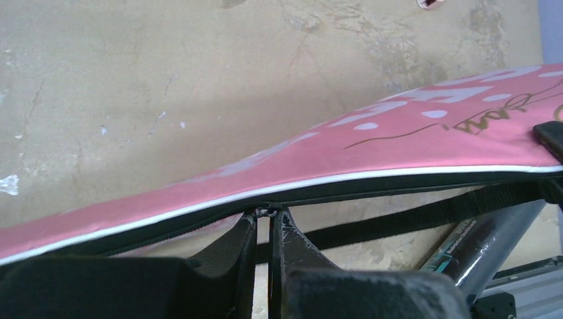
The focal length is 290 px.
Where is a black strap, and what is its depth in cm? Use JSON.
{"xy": [491, 199], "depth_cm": 17.8}
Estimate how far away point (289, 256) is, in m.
0.083
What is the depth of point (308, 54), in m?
0.347
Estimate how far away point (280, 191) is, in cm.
12.9
